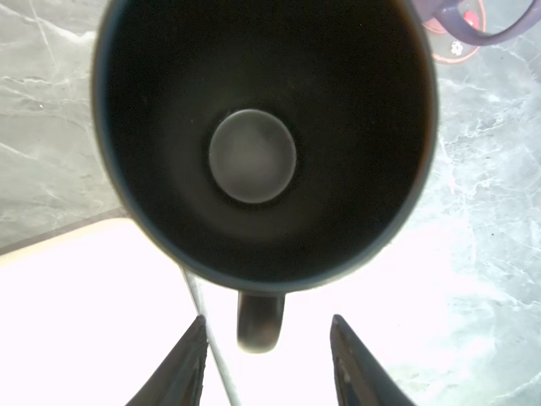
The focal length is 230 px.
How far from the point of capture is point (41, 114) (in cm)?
14.2

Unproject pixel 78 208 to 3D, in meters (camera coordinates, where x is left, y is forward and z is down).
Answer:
(0.126, 0.148, 0.003)

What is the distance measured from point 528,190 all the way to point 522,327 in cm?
11.6

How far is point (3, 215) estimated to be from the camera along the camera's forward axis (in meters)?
0.142

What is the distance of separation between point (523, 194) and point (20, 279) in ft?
1.278

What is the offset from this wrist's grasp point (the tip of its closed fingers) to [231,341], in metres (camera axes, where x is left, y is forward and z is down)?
(0.027, 0.073, 0.046)

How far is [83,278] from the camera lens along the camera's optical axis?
0.148 meters

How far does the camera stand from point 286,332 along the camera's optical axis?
0.175 metres

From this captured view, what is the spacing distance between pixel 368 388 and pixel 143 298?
0.146 meters

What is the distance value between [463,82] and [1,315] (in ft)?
1.206

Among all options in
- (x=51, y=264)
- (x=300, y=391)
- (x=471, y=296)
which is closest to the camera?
(x=51, y=264)

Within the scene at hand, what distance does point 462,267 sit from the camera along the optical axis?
19.7 cm

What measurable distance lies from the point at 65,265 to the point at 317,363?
190mm

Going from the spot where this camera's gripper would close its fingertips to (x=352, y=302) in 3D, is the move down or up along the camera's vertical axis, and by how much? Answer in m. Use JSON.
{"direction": "down", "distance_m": 0.025}

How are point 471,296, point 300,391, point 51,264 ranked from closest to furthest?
point 51,264 < point 300,391 < point 471,296

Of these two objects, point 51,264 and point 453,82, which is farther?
point 453,82

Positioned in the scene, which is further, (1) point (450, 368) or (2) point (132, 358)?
(1) point (450, 368)

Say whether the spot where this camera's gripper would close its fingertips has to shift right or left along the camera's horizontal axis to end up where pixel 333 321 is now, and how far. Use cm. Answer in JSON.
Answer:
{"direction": "right", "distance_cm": 2.7}

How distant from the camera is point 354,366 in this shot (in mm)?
70

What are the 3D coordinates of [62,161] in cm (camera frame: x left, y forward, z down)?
(13.5, 14.5, -2.5)

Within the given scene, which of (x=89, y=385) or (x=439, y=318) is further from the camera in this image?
(x=439, y=318)

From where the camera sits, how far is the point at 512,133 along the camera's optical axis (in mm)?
198

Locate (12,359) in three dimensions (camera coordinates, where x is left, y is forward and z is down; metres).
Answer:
(0.164, 0.144, 0.093)

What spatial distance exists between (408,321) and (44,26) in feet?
1.072

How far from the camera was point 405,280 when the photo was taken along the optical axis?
189 mm

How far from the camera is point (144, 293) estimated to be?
0.505ft

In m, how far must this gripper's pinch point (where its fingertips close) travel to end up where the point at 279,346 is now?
0.095
